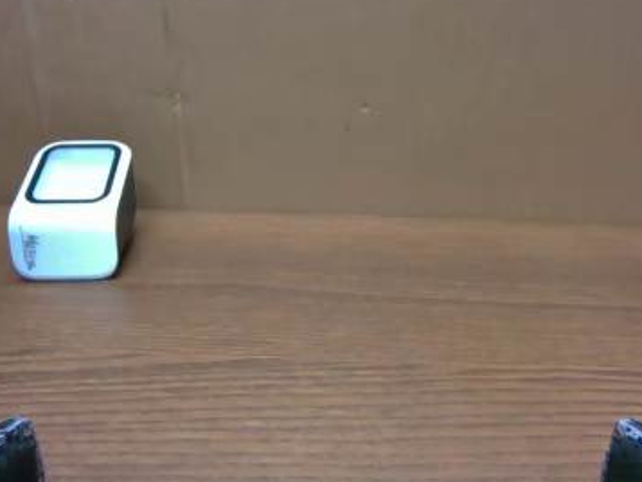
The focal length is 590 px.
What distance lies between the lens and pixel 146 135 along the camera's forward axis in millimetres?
617

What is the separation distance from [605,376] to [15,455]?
1.309 ft

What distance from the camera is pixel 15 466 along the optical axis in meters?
0.088

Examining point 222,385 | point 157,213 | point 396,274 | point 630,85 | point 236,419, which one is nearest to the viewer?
point 236,419

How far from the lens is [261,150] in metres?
0.617

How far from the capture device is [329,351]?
16.58 inches

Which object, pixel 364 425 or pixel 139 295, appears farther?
pixel 139 295

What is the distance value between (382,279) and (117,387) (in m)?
0.238

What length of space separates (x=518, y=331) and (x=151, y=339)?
0.277 m

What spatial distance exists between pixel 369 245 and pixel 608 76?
28.6 cm

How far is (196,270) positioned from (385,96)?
0.833 feet

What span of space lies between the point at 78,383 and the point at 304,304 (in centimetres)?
17.9

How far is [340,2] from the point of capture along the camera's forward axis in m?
0.549

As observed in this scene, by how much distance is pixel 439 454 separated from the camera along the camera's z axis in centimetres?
33.5

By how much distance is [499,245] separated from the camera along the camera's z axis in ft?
1.896

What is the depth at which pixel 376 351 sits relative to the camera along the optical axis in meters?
0.422

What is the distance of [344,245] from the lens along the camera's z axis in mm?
573

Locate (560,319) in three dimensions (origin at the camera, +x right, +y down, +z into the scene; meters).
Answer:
(0.190, 0.062, 0.463)

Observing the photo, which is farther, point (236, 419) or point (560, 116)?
point (560, 116)

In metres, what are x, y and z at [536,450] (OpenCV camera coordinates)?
(0.125, 0.122, 0.339)

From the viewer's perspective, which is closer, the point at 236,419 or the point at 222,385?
the point at 236,419

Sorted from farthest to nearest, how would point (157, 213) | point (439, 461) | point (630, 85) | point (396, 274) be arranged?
point (157, 213) → point (630, 85) → point (396, 274) → point (439, 461)

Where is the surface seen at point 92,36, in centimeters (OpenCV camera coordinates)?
(-22.6, -20.3, 57.4)
